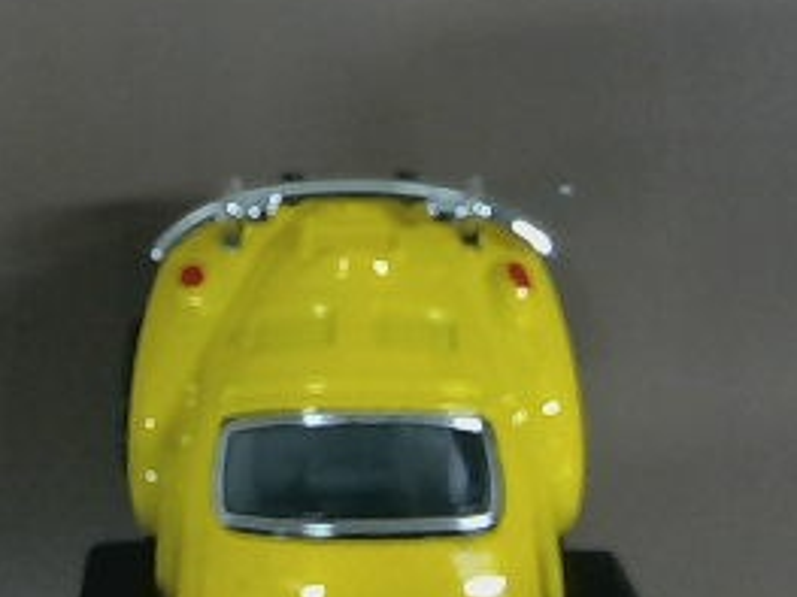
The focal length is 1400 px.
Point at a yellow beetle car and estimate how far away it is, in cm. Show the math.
Location: (356, 398)
Edge pixels: (134, 515), (577, 515)
Size in pixels = 577 - 134 = 443 px
True size ≈ 4.4 cm
Distance from the camera = focal length * true size / size in pixels = 1400 * 4.4 / 443 = 13.9 cm
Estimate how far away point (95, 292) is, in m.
0.17
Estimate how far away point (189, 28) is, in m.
0.17
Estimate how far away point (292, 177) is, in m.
0.17
